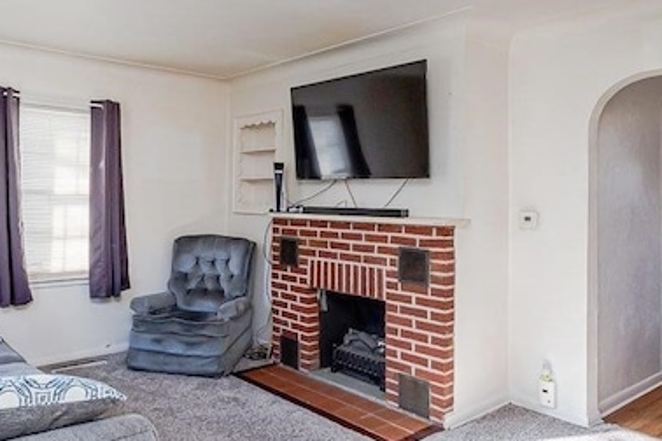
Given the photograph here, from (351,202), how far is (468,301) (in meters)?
1.10

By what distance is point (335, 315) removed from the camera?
421cm

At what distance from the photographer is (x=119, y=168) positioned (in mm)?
4278

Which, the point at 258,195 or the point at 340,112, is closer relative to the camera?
the point at 340,112

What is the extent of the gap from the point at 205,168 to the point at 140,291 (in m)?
1.15

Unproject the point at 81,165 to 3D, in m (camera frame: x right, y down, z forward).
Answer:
(-1.87, -0.42, 4.24)

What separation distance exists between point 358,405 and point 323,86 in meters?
2.06

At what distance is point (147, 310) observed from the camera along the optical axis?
161 inches

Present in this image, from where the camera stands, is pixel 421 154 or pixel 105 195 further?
pixel 105 195

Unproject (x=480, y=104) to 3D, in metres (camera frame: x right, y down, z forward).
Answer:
(0.87, -0.68, 3.36)

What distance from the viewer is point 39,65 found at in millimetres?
3956

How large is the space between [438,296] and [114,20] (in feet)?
7.98

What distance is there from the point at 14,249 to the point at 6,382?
2.51 meters

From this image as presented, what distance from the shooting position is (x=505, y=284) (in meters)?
3.58

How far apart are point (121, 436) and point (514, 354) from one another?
8.61ft

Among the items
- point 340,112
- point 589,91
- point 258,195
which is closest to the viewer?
point 589,91

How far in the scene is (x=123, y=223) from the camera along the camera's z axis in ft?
14.2

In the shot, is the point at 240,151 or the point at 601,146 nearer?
the point at 601,146

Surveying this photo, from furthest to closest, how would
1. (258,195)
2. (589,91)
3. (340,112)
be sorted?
(258,195) > (340,112) > (589,91)

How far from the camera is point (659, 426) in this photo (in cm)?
331

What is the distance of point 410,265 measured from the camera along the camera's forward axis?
3.37 meters

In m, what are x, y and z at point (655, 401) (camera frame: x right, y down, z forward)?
(2.05, 1.14, 3.74)

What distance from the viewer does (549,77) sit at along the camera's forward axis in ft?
11.0
